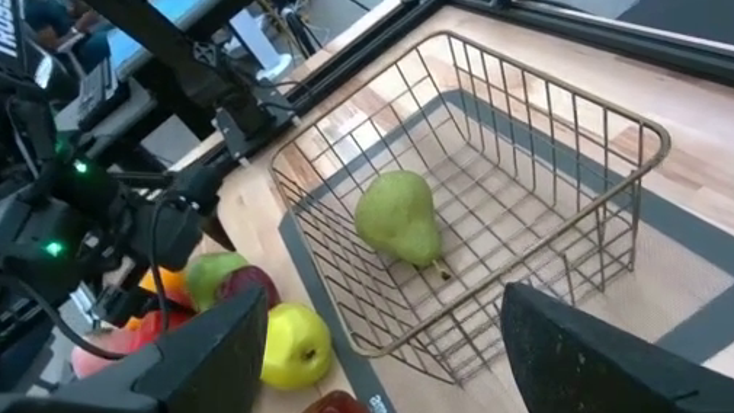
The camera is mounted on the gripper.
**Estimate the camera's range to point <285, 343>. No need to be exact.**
Maybe 39 cm.

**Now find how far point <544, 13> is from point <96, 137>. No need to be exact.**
Roughly 100 cm in a straight line.

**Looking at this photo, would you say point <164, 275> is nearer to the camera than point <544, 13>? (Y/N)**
Y

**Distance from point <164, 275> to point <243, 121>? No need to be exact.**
33 cm

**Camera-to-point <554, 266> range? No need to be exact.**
39 cm, roughly.

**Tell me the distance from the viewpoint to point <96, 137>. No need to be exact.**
I'd say 110 cm.

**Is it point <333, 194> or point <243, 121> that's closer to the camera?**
Point <333, 194> is in front.

